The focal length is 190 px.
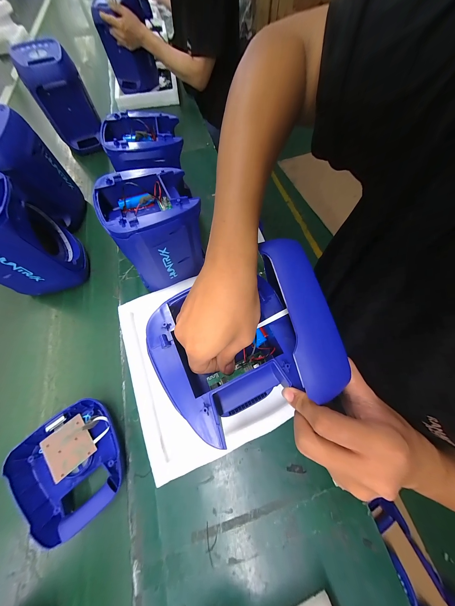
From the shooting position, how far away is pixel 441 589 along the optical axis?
72.6cm

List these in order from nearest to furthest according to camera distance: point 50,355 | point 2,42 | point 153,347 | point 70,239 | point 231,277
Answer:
point 231,277 < point 153,347 < point 50,355 < point 70,239 < point 2,42

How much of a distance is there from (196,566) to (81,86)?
1.349 meters

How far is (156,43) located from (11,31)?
4.700 ft

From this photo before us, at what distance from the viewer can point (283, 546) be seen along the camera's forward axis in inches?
12.20

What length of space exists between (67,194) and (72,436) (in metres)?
0.641

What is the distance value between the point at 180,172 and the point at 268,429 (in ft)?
1.707

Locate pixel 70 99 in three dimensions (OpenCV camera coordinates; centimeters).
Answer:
(-55.9, -72.6, 68.2)

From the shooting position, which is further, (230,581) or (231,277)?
(230,581)

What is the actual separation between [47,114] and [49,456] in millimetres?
1079

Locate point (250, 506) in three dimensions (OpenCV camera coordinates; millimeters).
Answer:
(40, 354, 332)

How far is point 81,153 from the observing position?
0.799m

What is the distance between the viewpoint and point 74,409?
38.6 centimetres

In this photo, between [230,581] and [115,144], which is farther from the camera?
[115,144]

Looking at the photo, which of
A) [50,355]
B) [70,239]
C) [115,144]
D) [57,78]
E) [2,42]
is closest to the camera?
[115,144]

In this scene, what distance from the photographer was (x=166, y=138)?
0.429m

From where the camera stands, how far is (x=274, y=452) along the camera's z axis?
0.364m

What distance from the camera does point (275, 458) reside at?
0.359m

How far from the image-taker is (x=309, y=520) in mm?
324

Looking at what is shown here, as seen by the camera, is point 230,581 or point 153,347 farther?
point 230,581

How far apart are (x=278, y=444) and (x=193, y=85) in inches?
56.28

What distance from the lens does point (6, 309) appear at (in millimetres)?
573

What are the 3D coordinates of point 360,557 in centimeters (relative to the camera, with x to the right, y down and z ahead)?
(21.4, 40.9, 30.7)
